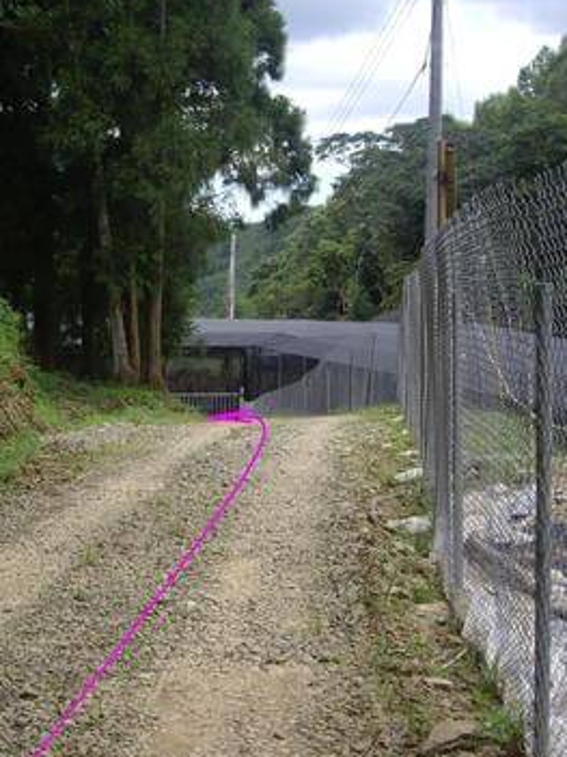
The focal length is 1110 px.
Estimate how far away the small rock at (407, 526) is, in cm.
775.4
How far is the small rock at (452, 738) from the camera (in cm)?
411.3
